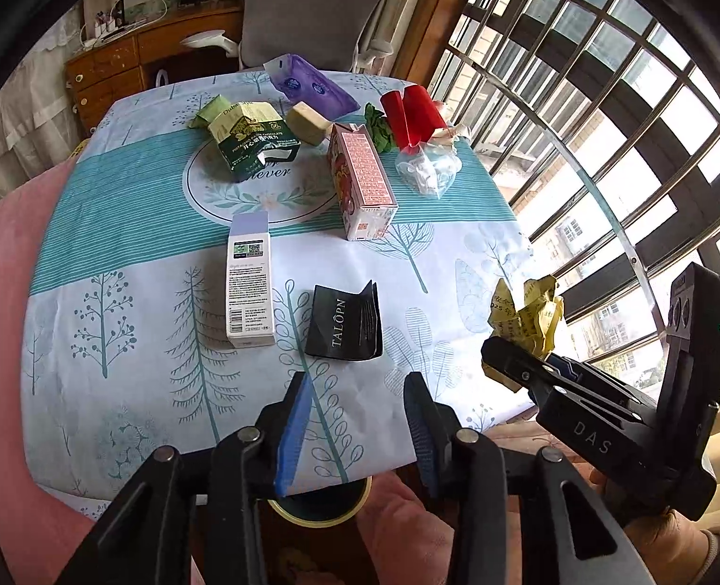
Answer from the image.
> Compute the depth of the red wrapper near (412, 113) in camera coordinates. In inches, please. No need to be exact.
12 inches
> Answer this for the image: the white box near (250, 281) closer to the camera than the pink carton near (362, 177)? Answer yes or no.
yes
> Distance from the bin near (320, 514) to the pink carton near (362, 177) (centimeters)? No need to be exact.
67 centimeters
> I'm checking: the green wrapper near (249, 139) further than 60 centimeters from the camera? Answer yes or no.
no
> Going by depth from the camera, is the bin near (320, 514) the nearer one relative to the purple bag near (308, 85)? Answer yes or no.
no
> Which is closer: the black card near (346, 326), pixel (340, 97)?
the black card near (346, 326)
